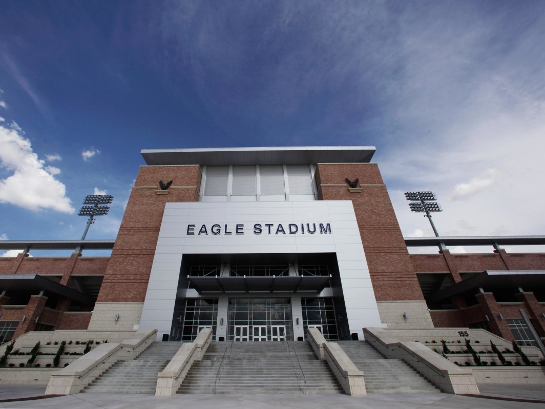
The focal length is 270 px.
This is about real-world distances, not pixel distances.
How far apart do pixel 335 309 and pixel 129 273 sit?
19.2 m

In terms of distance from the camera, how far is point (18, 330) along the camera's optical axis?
901 inches

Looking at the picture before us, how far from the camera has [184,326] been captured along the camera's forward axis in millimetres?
24132

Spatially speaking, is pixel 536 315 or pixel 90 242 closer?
pixel 536 315

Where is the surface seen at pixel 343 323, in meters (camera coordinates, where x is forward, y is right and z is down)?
(23.43, 5.92, 9.97)

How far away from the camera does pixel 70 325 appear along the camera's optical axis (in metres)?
26.5

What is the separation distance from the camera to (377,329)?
2071cm

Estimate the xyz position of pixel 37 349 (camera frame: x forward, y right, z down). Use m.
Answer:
(17.72, -15.90, 9.77)

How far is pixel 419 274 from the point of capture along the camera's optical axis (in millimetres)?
31620

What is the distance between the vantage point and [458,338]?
20.9 meters

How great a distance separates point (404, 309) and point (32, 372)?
2685 centimetres

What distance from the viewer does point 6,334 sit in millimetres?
23441

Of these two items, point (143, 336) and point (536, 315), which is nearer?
point (143, 336)

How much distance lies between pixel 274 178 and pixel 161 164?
14.5m

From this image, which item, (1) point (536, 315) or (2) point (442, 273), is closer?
(1) point (536, 315)

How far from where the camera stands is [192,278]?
2266 cm

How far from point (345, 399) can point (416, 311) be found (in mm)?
16953

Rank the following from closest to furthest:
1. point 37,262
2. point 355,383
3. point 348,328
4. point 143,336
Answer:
point 355,383 → point 143,336 → point 348,328 → point 37,262

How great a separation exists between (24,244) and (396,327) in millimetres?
42004

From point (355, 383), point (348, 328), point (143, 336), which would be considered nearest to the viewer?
point (355, 383)

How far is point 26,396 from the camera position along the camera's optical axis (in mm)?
10541

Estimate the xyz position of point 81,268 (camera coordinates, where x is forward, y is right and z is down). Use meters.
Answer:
(30.64, -22.22, 7.42)

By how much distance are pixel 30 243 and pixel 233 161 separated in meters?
27.0
